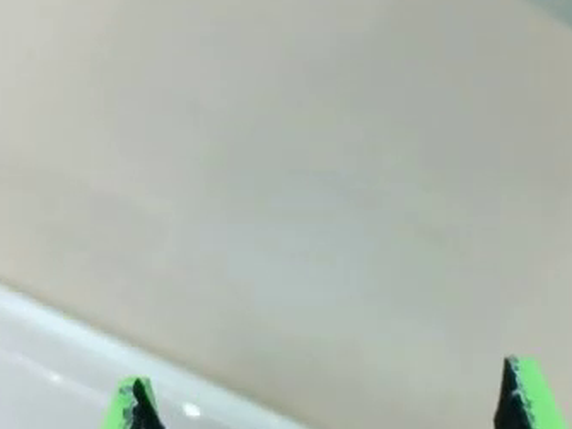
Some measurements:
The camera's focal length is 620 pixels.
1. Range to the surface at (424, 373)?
40.3 centimeters
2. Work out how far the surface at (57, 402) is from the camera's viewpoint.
37.4 centimeters
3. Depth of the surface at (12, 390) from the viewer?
37.2 centimeters
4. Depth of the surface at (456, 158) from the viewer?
43.1 centimeters
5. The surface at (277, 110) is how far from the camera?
42.2 centimeters
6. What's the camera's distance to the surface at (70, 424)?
37.3 centimeters
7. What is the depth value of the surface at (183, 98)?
41.6 centimeters
